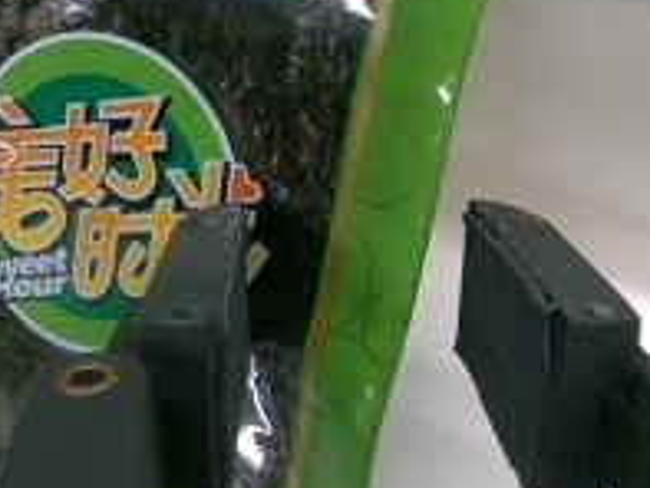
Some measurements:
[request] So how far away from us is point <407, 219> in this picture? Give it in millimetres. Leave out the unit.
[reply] 101
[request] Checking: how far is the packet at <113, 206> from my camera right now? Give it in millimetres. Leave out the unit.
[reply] 118
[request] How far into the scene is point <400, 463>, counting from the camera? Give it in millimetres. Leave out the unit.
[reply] 146
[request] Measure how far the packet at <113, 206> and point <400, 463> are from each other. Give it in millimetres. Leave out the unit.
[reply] 77
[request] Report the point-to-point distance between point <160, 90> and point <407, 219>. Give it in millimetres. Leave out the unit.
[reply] 45
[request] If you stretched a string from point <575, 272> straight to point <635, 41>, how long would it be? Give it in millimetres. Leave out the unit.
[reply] 42
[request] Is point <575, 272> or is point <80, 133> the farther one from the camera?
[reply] point <80, 133>
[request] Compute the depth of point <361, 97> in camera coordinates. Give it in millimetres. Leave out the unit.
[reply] 105
